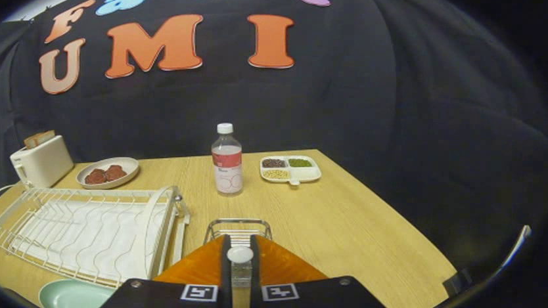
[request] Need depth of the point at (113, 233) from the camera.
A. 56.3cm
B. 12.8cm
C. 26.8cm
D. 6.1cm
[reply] C
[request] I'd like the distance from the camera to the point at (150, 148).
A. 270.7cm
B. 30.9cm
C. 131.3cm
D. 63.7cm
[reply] D
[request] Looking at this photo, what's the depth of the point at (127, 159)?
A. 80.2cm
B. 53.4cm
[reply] B
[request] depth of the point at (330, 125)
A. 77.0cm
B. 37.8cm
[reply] A
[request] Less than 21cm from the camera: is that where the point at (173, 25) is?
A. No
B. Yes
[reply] A
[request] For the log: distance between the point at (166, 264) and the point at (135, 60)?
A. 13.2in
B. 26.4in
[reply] B
